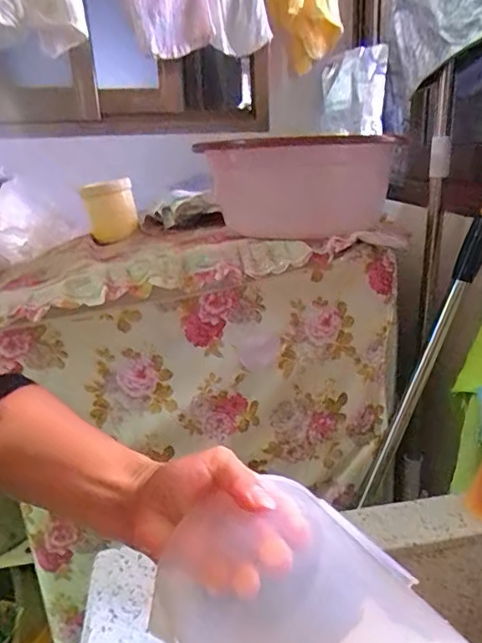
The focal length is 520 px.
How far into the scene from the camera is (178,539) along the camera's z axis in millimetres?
322

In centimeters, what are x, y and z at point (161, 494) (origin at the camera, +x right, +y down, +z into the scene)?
(-5.1, 11.1, 33.6)

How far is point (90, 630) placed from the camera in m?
0.523

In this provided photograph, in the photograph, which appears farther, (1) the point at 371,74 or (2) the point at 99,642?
(1) the point at 371,74

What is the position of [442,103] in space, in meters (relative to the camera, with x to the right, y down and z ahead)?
(0.278, -0.301, 0.714)

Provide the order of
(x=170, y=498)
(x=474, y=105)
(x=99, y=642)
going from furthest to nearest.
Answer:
1. (x=474, y=105)
2. (x=99, y=642)
3. (x=170, y=498)

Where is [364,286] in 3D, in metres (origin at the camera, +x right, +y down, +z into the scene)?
(0.167, -0.047, 0.699)

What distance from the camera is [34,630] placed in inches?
43.15

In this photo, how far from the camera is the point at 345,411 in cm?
76.0

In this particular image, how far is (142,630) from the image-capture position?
1.688 ft

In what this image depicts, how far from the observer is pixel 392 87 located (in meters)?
0.999

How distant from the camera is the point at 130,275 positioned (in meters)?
0.667

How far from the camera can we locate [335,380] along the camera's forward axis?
29.19 inches

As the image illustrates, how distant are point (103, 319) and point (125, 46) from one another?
67.5 centimetres

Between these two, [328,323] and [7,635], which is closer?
[328,323]

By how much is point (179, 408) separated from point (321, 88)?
75.0 centimetres

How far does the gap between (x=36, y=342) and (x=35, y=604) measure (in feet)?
2.460

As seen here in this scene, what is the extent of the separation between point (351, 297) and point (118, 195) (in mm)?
448

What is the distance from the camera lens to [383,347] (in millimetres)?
734

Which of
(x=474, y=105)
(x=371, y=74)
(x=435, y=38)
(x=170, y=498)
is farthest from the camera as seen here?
(x=371, y=74)

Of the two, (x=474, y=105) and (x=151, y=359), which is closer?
(x=151, y=359)

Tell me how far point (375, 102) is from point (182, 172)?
0.423 meters

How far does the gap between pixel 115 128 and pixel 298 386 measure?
0.738 metres
